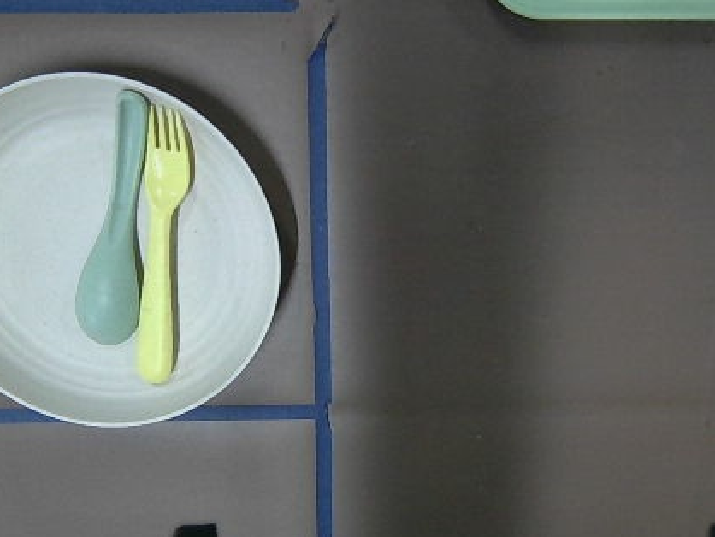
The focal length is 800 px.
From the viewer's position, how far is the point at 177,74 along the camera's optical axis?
446 mm

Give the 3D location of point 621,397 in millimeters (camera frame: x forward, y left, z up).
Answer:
(493, -165, -81)

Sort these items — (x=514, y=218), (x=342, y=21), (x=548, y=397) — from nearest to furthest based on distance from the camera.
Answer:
(x=342, y=21), (x=514, y=218), (x=548, y=397)

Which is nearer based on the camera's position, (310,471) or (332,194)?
(332,194)

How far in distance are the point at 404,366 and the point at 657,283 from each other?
0.160 meters

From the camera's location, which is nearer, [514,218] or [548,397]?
[514,218]

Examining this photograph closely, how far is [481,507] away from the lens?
20.38 inches

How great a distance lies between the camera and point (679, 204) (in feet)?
1.501

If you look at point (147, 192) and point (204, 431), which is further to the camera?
point (204, 431)

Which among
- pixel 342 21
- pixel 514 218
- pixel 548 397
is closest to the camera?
pixel 342 21

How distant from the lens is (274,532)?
1.730 feet

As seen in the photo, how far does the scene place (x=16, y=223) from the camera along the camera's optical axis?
47.1 cm

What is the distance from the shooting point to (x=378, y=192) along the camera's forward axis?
46.2cm

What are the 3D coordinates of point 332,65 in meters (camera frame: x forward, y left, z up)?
(0.441, 0.013, 0.111)

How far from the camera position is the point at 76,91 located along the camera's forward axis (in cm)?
44.0

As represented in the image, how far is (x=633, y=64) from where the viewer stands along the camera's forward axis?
436 mm

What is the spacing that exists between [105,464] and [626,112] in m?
0.386

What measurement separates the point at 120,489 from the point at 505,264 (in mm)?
287

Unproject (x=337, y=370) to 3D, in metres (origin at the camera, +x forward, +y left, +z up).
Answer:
(0.495, 0.012, -0.063)

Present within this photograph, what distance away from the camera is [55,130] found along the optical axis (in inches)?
17.86

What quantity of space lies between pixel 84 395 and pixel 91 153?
148 mm

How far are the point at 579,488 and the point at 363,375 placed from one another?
16.0cm

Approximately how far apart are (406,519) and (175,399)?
170 mm
